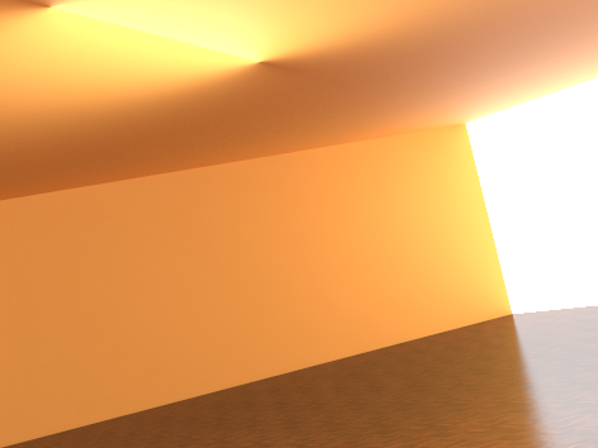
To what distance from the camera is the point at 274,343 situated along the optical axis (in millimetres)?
8902

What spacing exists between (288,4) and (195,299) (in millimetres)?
4887

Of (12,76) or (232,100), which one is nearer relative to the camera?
(12,76)

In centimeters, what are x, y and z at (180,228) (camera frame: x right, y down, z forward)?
(-91, 3, 864)

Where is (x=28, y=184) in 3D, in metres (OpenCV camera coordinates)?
(-1.81, -0.26, 7.37)

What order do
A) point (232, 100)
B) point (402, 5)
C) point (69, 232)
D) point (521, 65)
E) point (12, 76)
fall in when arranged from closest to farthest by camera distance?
point (12, 76) < point (402, 5) < point (232, 100) < point (521, 65) < point (69, 232)

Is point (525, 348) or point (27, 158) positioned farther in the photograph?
point (525, 348)

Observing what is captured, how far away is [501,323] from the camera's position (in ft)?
30.9

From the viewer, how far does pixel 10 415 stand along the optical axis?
7.77m

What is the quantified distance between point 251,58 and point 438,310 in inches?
209

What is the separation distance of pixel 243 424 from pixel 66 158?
6.12 ft

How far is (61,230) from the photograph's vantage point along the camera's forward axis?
815 cm

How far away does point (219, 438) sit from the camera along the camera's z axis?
5981 millimetres

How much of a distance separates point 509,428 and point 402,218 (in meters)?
5.14

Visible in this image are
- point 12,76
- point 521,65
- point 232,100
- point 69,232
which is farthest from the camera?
point 69,232

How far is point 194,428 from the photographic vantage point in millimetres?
6622

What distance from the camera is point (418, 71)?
6.35 m

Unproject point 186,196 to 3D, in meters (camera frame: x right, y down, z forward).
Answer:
(-0.87, -0.21, 8.70)

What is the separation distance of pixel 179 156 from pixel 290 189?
5.37 ft

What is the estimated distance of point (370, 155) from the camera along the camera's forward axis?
379 inches

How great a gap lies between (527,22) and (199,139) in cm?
237

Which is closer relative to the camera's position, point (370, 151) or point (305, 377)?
point (305, 377)

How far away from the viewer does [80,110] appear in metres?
5.11
